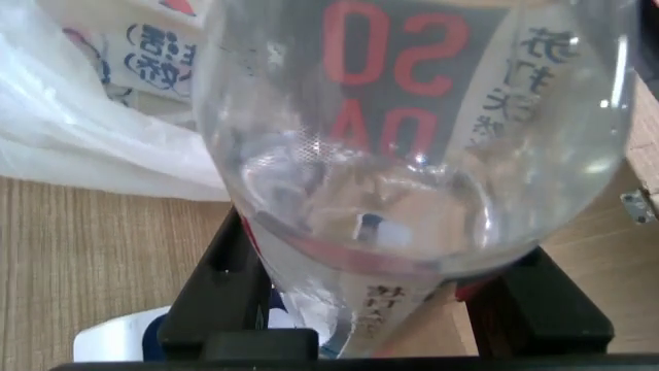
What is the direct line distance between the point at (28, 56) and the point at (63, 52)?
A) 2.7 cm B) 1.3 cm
B) 1.3 cm
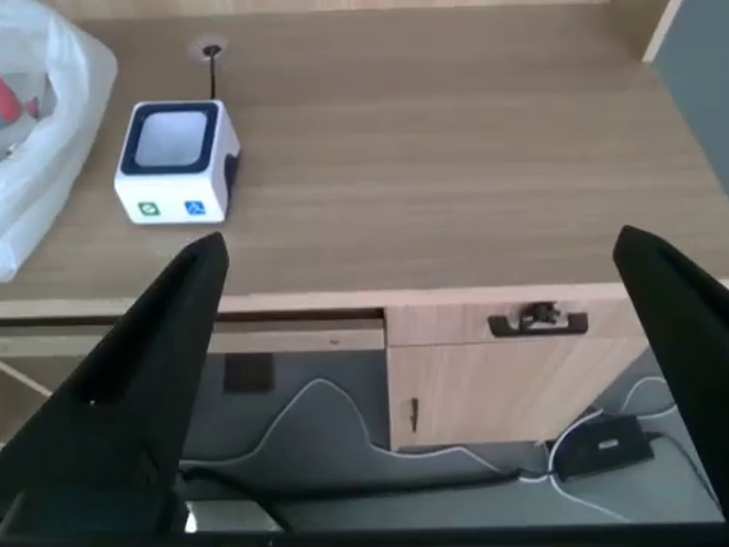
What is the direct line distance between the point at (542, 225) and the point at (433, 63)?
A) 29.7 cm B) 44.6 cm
A) 29.7 cm
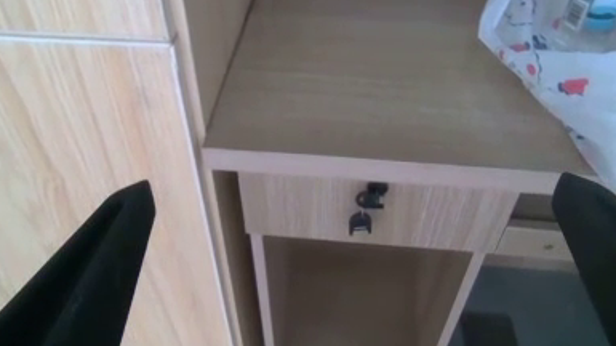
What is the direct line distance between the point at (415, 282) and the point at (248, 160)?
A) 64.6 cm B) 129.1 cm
A) 64.6 cm
